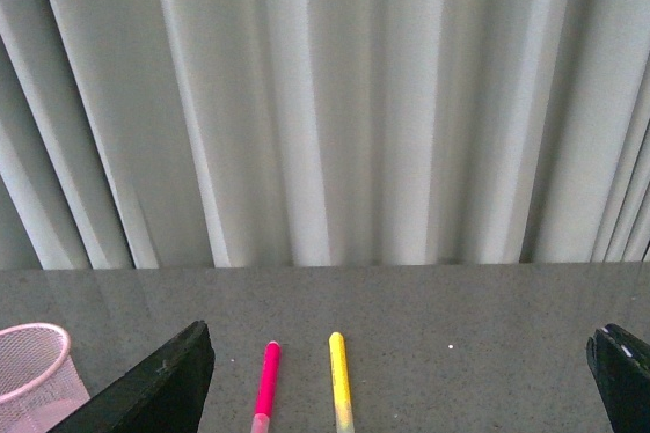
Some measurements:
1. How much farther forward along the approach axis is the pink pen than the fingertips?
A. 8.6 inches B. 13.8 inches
A. 8.6 inches
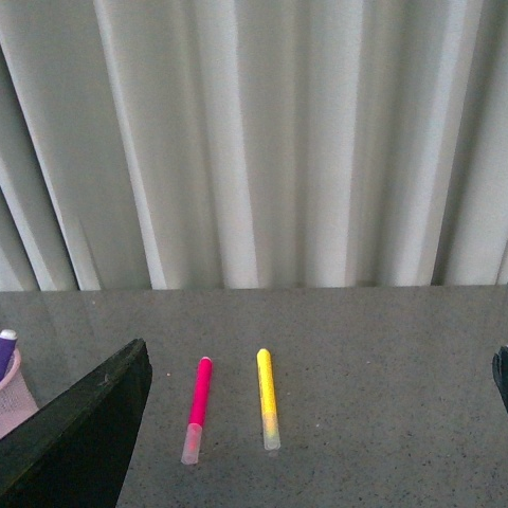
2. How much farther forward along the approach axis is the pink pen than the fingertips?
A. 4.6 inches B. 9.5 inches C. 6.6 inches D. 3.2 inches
B. 9.5 inches
